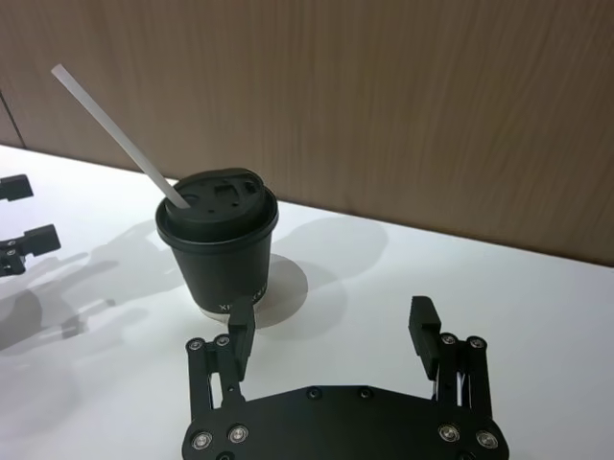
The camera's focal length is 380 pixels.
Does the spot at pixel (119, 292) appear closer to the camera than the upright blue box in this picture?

Not in the image

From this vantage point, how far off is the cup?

25.8 centimetres

